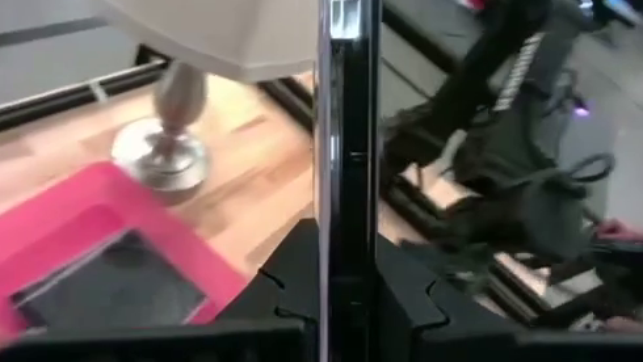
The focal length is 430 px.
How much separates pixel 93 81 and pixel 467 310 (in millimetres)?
658

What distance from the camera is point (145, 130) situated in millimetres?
554

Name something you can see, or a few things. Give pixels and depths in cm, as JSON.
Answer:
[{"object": "case", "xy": [348, 84], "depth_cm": 7.4}]

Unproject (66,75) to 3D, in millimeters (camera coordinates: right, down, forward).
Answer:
(-1061, -439, 1697)

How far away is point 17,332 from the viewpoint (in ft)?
1.27

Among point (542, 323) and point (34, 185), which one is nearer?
point (34, 185)

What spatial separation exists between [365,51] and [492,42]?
1.781 feet

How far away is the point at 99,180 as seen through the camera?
0.52 meters

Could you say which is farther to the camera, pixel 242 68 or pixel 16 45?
pixel 16 45

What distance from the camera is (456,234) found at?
0.42 metres

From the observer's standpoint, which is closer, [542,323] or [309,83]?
[542,323]

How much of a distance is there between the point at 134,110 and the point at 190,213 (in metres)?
0.19

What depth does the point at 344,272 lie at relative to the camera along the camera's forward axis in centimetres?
7.8

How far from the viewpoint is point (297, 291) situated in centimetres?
6.9

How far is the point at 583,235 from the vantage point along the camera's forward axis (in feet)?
1.16

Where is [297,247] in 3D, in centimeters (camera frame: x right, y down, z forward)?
(-0.5, 1.4, 8.9)

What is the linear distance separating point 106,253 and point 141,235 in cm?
4.5

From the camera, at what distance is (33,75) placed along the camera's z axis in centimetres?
162.2
